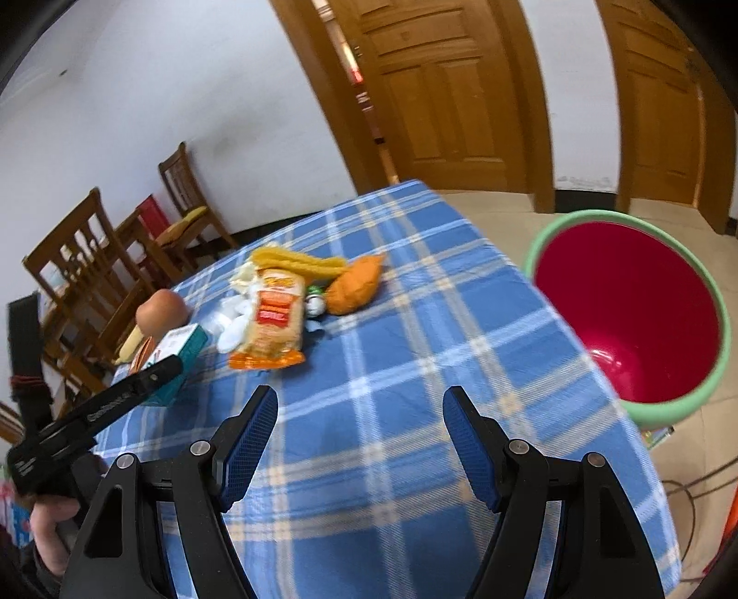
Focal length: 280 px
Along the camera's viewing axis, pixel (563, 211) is 41.3 inches out.
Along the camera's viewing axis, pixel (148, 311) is 11.5 inches out.
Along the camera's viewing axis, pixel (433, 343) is 7.6 inches out.
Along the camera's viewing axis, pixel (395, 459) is 5.8 inches out.
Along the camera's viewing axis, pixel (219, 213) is 69.5 inches out.
